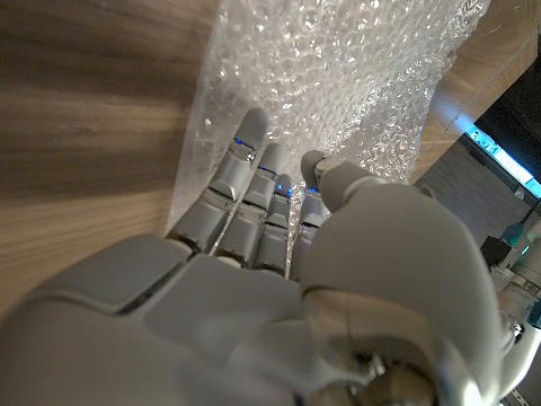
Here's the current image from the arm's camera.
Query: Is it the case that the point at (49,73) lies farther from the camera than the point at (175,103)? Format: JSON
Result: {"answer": false}
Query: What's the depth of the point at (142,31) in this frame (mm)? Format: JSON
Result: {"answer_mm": 107}
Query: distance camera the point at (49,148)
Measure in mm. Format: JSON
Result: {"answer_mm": 120}
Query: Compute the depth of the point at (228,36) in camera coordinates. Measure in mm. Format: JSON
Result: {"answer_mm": 124}
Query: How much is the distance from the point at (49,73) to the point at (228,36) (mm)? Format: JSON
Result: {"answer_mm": 70}
